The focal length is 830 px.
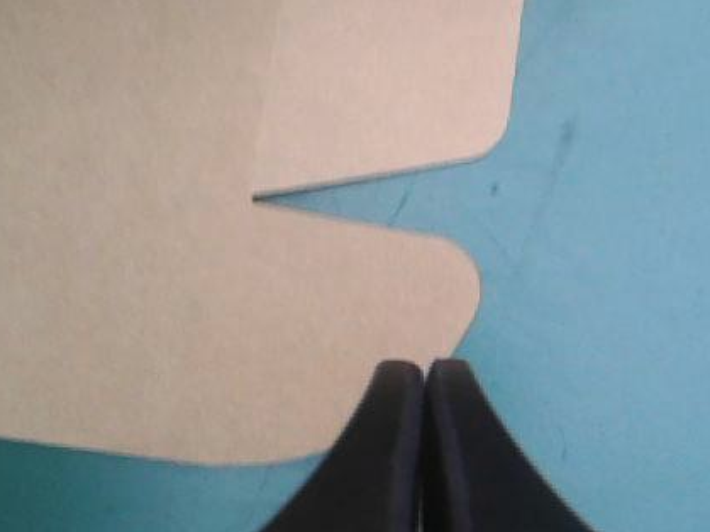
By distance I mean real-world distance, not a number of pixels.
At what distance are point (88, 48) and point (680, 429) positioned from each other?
27.1cm

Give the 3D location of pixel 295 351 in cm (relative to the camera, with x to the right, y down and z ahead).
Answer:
(-2.2, 3.2, 32.3)

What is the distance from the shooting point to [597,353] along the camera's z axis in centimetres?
32.1

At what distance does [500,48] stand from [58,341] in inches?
8.00

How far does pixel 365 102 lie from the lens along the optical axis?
325 millimetres

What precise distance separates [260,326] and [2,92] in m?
0.134

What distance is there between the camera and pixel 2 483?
1.084ft

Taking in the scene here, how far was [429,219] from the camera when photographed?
324 millimetres

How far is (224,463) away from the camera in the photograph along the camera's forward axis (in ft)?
1.063

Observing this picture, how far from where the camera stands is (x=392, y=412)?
0.102 metres

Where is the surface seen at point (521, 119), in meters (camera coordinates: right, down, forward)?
(0.065, -0.058, 0.323)

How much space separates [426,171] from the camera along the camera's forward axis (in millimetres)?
324

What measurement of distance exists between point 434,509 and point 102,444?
0.827ft

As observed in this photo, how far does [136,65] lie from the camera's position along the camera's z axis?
32.8cm

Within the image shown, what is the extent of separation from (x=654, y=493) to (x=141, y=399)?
19.6 centimetres

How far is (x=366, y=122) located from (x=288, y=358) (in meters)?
0.095

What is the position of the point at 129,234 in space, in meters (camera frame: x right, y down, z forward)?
(-0.086, -0.012, 0.328)

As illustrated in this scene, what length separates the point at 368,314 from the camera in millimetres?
321
